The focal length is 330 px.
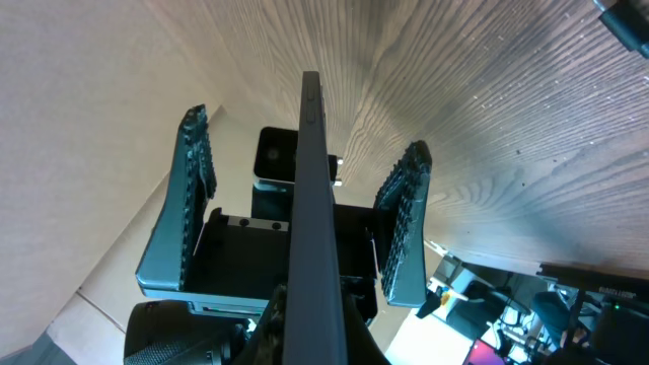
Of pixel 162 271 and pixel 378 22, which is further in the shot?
pixel 378 22

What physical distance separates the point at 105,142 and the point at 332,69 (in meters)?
0.501

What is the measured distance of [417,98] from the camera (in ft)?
0.967

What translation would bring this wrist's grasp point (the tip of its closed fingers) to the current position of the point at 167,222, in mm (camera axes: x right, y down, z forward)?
(-65, -17, 43)

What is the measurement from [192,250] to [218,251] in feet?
0.062

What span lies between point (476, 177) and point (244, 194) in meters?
0.708

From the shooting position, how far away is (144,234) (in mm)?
931

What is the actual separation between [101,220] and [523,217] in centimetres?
83.7

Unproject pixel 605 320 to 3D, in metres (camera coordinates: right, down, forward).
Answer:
(0.322, 0.159, 0.370)

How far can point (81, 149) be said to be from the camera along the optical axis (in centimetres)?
57.3

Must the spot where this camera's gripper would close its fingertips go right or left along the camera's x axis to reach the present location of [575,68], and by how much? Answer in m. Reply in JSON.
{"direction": "right", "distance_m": 0.137}

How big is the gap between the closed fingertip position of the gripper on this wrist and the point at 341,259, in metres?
0.099

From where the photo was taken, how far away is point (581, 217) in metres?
0.314

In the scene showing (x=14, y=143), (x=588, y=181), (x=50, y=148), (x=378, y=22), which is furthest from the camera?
(x=50, y=148)

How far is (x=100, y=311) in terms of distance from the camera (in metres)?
0.906

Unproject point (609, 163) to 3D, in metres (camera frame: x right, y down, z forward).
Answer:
(0.200, -0.012, 0.227)

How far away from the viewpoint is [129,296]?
0.911 metres

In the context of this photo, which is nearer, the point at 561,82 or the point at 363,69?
the point at 561,82

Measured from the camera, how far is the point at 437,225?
691 mm

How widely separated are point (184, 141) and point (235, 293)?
7.7cm

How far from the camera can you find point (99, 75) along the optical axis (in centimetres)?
51.3

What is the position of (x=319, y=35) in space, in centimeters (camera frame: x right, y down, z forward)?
(-0.2, -13.0, 29.4)

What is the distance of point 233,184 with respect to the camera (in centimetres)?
95.9

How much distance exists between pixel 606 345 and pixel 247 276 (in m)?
0.421

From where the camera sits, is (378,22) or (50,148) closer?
(378,22)

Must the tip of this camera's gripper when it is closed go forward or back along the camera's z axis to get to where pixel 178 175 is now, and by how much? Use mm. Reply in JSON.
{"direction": "forward", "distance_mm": 36}

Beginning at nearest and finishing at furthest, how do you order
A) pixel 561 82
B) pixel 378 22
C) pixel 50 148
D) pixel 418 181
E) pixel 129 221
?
1. pixel 418 181
2. pixel 561 82
3. pixel 378 22
4. pixel 50 148
5. pixel 129 221
